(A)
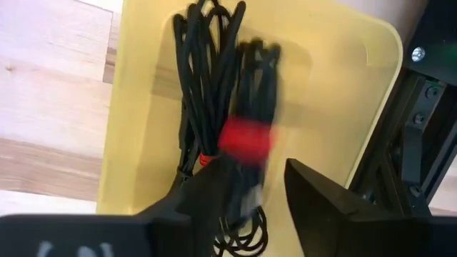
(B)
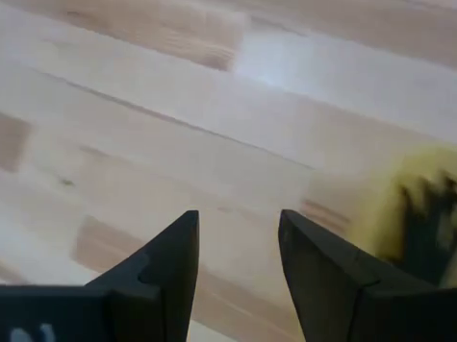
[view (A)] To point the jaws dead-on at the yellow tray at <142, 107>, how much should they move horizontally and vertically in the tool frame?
2.8 in left, 0.5 in up.
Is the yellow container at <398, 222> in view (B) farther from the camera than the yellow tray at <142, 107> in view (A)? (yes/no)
Yes.
